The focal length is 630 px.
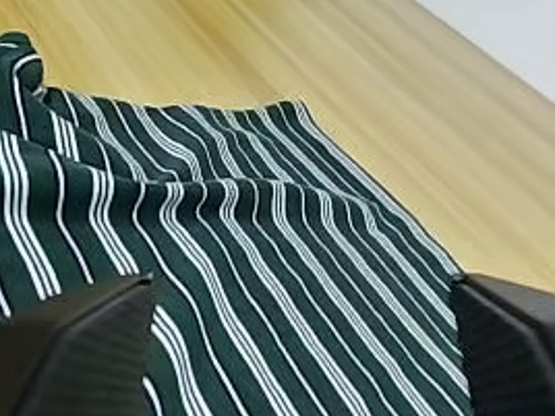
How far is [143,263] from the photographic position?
0.274 meters

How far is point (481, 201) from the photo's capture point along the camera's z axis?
1.598ft

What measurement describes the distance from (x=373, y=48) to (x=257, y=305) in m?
0.481

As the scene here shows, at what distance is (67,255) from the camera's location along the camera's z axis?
0.854 feet

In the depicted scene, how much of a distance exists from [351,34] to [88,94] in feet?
1.309

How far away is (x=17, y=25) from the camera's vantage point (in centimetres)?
41.1

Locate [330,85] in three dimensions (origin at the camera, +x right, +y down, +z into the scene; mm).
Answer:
(47, -107, 557)

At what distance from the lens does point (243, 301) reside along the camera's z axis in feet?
0.923

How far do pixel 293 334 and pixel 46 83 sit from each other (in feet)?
0.689

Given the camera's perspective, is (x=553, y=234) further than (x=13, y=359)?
Yes

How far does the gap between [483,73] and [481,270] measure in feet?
1.577

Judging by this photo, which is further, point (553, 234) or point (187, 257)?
point (553, 234)

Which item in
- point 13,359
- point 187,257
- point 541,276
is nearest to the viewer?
point 13,359

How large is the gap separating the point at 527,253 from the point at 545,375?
1.342 feet

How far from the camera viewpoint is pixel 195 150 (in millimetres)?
370

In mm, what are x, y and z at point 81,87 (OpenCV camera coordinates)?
(-116, -71, 382)

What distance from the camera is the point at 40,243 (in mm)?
259

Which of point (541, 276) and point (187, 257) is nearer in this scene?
point (187, 257)

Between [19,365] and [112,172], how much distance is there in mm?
256

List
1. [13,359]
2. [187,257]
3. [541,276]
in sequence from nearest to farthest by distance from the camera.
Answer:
[13,359]
[187,257]
[541,276]

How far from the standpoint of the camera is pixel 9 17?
0.415 metres

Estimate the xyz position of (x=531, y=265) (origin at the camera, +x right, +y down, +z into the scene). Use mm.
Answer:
(178, 41, 431)

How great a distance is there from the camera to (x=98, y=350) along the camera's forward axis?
0.082 m
